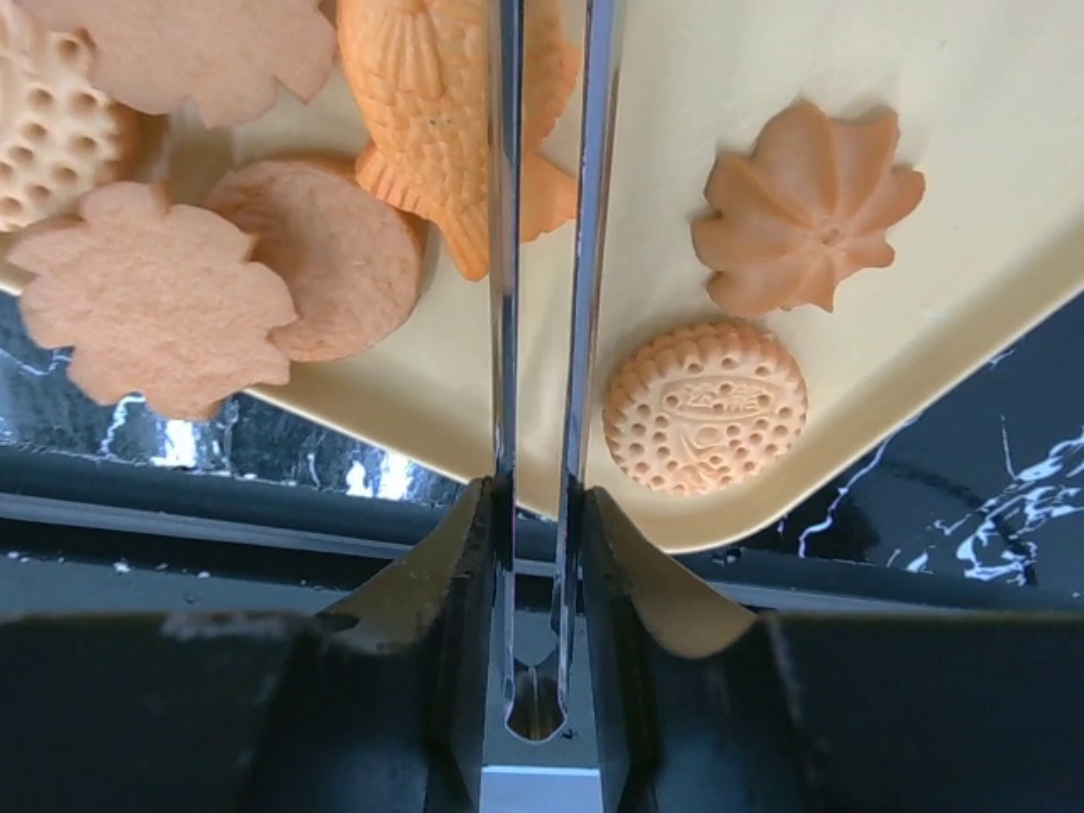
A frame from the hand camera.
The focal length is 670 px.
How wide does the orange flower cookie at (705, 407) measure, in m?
My estimate is 0.048 metres.
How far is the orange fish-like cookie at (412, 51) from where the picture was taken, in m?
It's roughly 0.095 metres from the lens.
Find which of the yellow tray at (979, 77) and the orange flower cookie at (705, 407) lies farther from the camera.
I'd go with the orange flower cookie.
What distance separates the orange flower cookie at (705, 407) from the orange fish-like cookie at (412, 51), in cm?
About 9.7 centimetres apart.
